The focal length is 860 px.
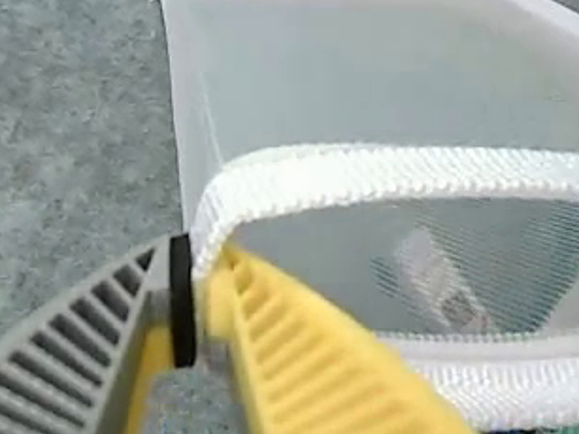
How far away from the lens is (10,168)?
27.9 cm

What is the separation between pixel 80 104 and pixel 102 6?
0.118 feet

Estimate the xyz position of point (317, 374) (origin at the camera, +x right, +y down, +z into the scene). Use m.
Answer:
(0.003, 0.018, 0.102)

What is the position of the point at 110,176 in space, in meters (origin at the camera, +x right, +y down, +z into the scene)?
(-0.060, -0.013, 0.286)

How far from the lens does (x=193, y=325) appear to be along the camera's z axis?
0.407 ft

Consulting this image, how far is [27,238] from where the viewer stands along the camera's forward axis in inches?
10.95

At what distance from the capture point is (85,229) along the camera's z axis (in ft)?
0.926

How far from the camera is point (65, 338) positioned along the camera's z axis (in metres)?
0.103

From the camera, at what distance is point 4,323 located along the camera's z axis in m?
0.275

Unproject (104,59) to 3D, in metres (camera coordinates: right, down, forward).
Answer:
(-0.064, -0.054, 0.289)

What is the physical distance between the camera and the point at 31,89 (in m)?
0.283

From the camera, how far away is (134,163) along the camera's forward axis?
0.288m

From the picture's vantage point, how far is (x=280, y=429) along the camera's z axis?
0.314 ft
